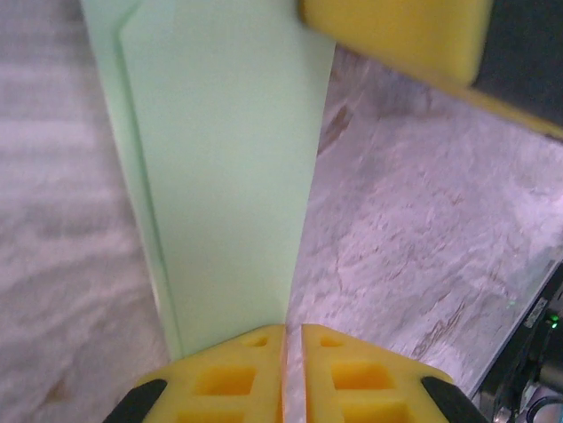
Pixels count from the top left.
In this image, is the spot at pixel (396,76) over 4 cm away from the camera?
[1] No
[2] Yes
2
